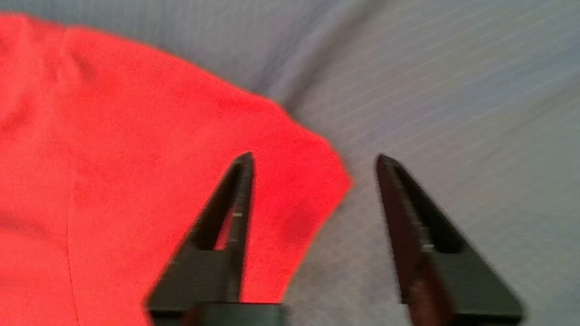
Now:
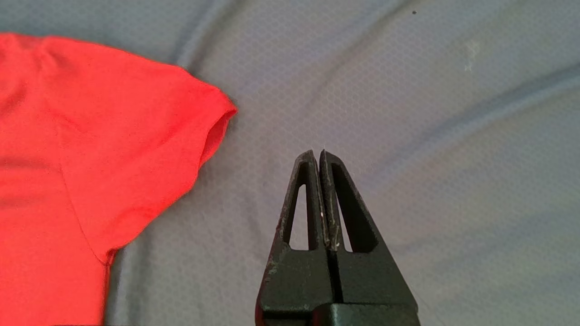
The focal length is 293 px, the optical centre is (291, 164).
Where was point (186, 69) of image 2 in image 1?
[281, 103]
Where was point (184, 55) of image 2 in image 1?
[280, 78]
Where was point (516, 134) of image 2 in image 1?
out of view
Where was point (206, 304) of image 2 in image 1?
out of view
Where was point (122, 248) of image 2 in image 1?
out of view
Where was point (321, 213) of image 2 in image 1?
on the gripper
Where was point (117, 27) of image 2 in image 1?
[180, 20]
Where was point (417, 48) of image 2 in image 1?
out of view
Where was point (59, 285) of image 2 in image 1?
out of view
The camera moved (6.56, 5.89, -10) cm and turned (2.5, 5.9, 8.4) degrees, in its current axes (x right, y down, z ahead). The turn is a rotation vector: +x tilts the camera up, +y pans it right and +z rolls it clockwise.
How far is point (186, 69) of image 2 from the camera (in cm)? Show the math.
In image 1: (281, 103)
Lens distortion: small
Without the rotation = (281, 103) rotated by (-2.5, -5.9, -8.4) degrees = (243, 120)
Shift in x = 243 - 186 = 57 px
Pixels from centre = 243 - 291 = -48 px
Depth = (focal length * move right - pixels from centre * move ahead) / shift = (293 * 6.56 - (-48) * (-10)) / 57 = (1922.08 - 480) / 57 = 1442.08 / 57 = 25.3 cm
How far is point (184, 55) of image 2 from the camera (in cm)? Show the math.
In image 1: (280, 78)
Lens distortion: small
Without the rotation = (280, 78) rotated by (-2.5, -5.9, -8.4) degrees = (238, 96)
Shift in x = 238 - 184 = 54 px
Pixels from centre = 238 - 291 = -53 px
Depth = (focal length * move right - pixels from centre * move ahead) / shift = (293 * 6.56 - (-53) * (-10)) / 54 = (1922.08 - 530) / 54 = 1392.08 / 54 = 25.8 cm
